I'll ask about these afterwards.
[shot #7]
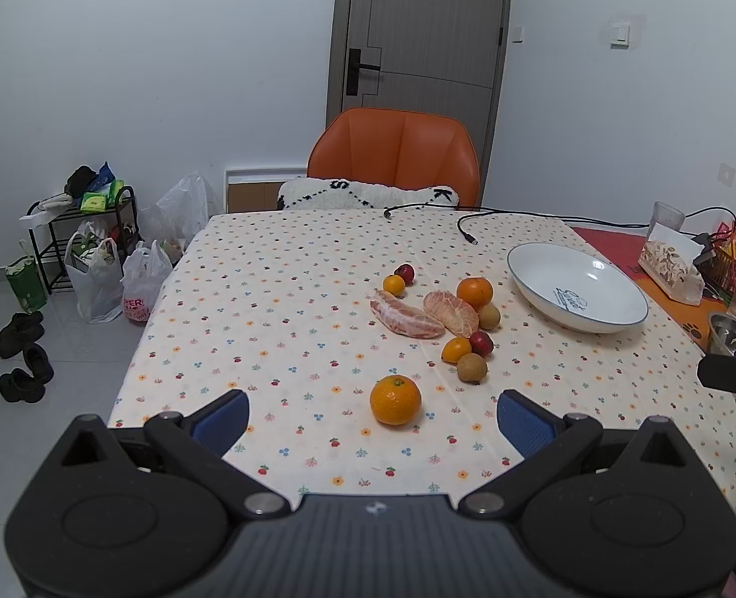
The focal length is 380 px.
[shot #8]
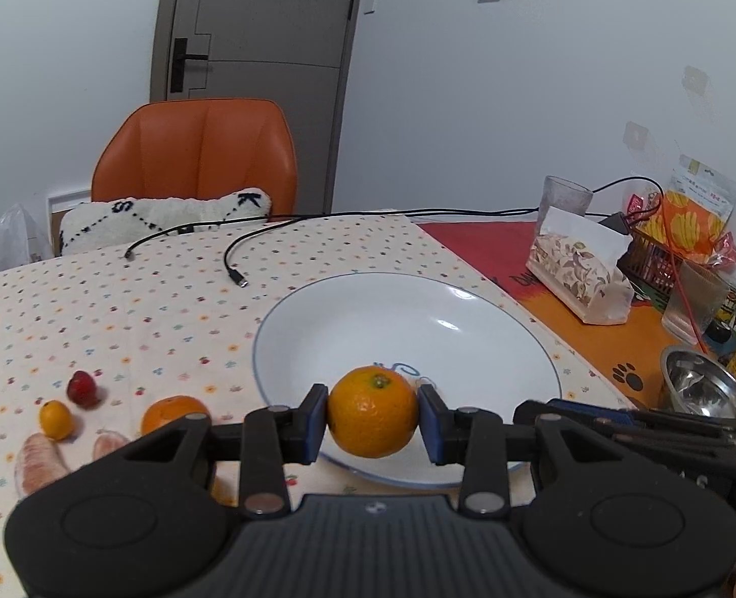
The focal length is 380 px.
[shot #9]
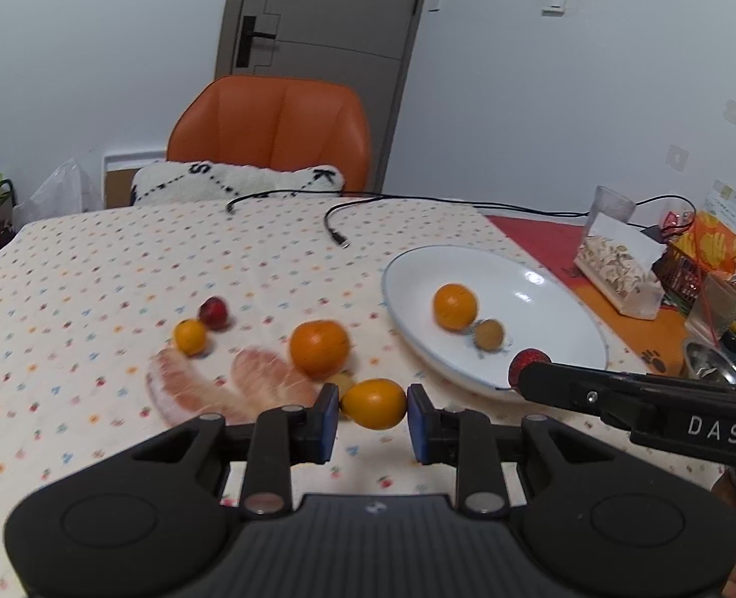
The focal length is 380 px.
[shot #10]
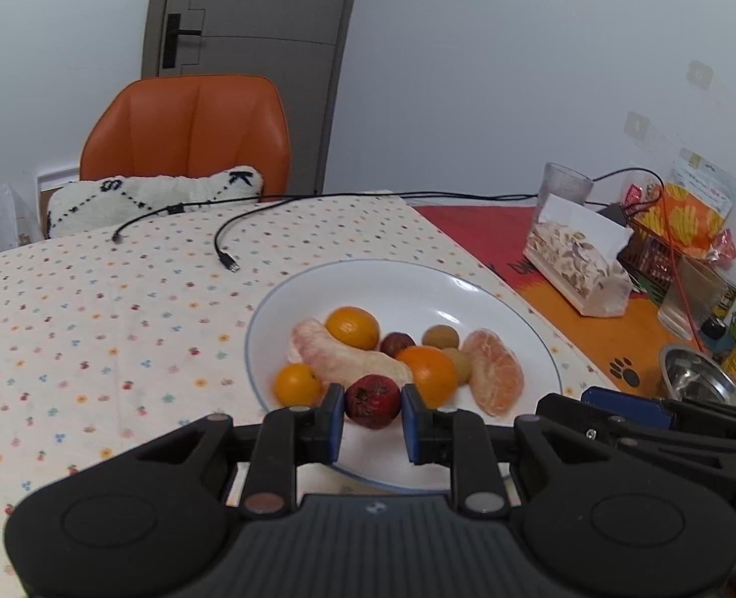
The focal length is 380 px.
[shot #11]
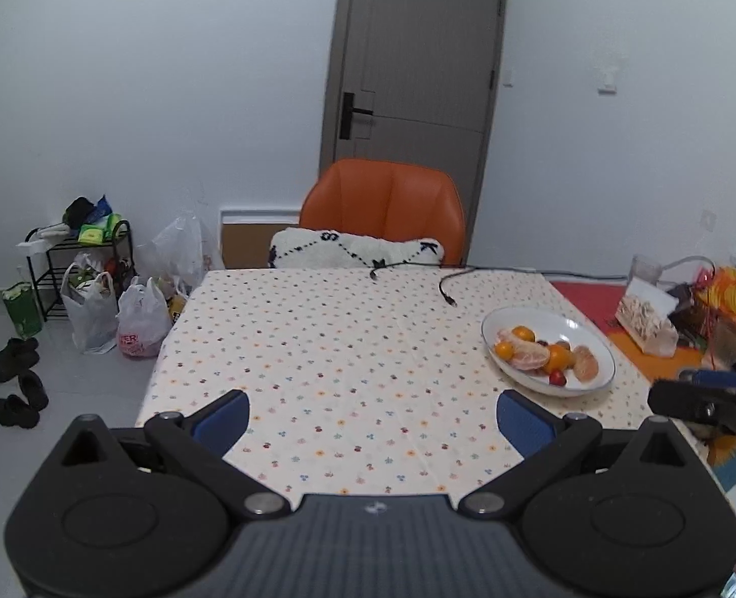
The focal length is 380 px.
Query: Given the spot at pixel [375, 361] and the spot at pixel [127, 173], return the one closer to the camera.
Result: The spot at pixel [375, 361]
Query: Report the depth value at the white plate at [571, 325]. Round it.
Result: 54 cm
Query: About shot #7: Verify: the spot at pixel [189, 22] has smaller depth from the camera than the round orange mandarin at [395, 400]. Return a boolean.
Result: False
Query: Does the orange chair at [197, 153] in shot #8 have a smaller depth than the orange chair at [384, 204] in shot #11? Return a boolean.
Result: True
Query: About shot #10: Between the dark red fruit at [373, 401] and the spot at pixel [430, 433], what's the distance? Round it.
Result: 4 cm
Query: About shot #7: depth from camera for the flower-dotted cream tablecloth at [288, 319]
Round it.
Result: 38 cm
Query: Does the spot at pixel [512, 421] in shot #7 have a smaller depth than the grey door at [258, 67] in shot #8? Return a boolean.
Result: True
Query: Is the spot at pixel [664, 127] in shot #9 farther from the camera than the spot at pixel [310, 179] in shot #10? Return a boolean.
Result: False
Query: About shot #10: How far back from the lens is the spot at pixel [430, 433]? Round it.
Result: 10 cm
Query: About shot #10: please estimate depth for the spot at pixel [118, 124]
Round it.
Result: 61 cm
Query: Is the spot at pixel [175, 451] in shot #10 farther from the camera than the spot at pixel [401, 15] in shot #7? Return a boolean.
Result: False
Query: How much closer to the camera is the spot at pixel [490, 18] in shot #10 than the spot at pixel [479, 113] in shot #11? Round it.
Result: 96 cm
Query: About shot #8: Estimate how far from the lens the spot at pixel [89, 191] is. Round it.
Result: 121 cm
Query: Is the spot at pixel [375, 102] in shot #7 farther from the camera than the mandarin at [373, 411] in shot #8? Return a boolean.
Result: True
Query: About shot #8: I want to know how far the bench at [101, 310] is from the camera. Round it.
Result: 29 cm
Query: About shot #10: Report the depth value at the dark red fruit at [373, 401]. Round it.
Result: 14 cm
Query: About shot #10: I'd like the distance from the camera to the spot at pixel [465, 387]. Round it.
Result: 25 cm
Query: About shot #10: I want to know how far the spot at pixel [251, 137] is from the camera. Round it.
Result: 69 cm
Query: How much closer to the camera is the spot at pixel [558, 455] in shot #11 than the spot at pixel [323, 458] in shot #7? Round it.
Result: 18 cm
